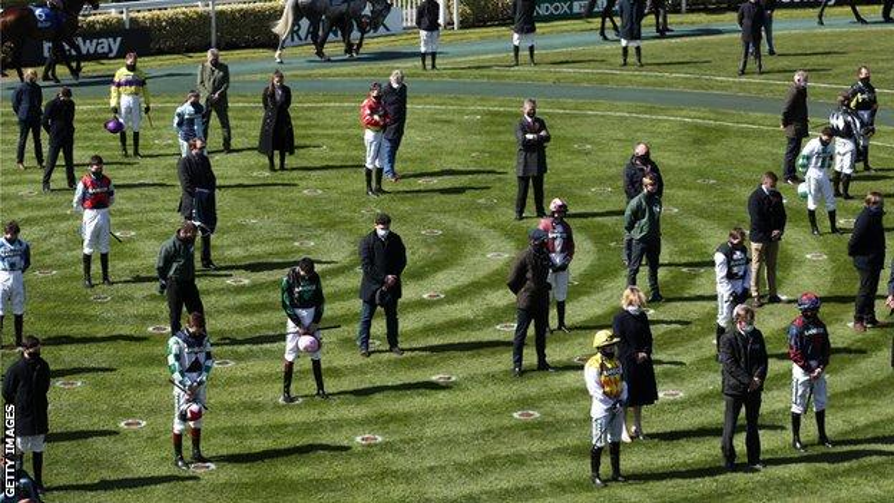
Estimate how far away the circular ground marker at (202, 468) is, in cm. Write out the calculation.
Edges: (189, 468), (216, 467)
Real size parallel to the image plane ≈ 34.7 cm
Size in the image = √((216 − 189)² + (468 − 467)²) = 27 px
Focal length ≈ 1820 px
Distance = focal length × real size ÷ size in the image = 1820 × 34.7 ÷ 27 = 2339.0 cm
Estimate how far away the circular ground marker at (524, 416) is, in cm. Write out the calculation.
Edges: (512, 415), (540, 415)
Real size parallel to the image plane ≈ 39.5 cm
Size in the image = 540 − 512 = 28 px
Distance = focal length × real size ÷ size in the image = 1820 × 39.5 ÷ 28 = 2567.5 cm
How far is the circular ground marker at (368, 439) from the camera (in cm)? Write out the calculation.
Edges: (354, 440), (382, 438)
Real size parallel to the image plane ≈ 38.1 cm
Size in the image = √((382 − 354)² + (440 − 438)²) = 28 px
Distance = focal length × real size ÷ size in the image = 1820 × 38.1 ÷ 28 = 2476.5 cm
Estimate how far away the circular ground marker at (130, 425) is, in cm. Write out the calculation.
Edges: (119, 424), (145, 424)
Real size parallel to the image plane ≈ 37.0 cm
Size in the image = 145 − 119 = 26 px
Distance = focal length × real size ÷ size in the image = 1820 × 37.0 ÷ 26 = 2590.0 cm
